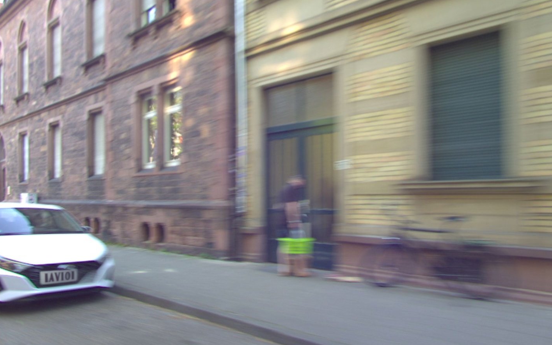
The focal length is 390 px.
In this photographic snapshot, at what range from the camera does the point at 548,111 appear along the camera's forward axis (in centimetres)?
478

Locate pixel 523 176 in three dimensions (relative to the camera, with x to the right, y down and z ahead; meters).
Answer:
(2.96, 0.06, 4.81)

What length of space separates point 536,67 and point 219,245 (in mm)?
5846

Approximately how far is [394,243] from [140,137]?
24.0 feet

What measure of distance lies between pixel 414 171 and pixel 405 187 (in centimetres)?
24

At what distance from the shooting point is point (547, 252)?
463cm

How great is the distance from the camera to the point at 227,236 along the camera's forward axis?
7.73 m

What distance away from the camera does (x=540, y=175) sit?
15.7 ft

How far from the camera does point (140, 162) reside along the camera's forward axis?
10.1m

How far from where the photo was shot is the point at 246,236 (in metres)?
7.72

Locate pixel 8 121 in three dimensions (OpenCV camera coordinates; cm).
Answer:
(-1222, -225, 1733)

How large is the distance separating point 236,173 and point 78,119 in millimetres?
7690

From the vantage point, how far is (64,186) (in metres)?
13.3

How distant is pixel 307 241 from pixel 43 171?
1274 cm

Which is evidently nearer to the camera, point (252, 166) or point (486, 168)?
point (486, 168)

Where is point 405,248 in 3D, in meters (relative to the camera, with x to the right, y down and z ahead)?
(1.73, 0.99, 5.26)

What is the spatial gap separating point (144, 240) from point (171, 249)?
1.27 meters

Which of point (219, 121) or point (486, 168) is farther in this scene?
point (219, 121)

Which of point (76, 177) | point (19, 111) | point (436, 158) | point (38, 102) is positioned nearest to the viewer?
point (436, 158)

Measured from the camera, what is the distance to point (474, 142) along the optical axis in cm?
543

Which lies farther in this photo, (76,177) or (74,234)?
(76,177)

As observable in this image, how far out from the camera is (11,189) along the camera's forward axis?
1691cm

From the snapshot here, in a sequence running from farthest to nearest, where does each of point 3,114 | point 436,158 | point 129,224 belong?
point 3,114, point 129,224, point 436,158
